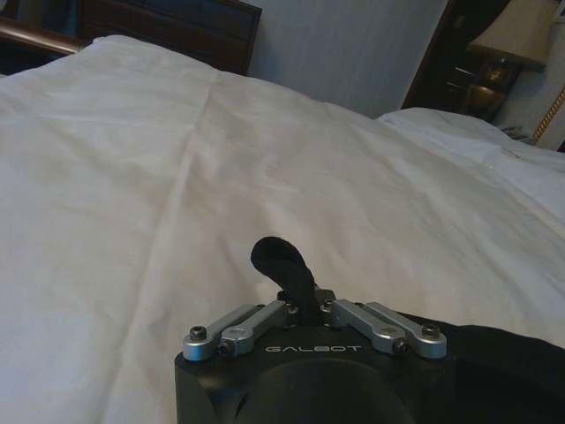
Prompt: please estimate depth for pixel (354, 103)
Options: 90.0 centimeters | 327.5 centimeters | 171.7 centimeters | 47.2 centimeters
Response: 327.5 centimeters

Prompt: please estimate depth for pixel (187, 120)
Options: 51.2 centimeters | 93.4 centimeters
Response: 51.2 centimeters

Prompt: please estimate depth for pixel (116, 118)
Options: 46.3 centimeters | 100.8 centimeters | 21.3 centimeters | 9.8 centimeters
Response: 46.3 centimeters

Prompt: please estimate depth for pixel (312, 248)
Options: 32.3 centimeters | 7.7 centimeters | 15.8 centimeters
Response: 32.3 centimeters

Prompt: please estimate depth for pixel (529, 206)
Options: 71.6 centimeters | 123.8 centimeters
Response: 71.6 centimeters

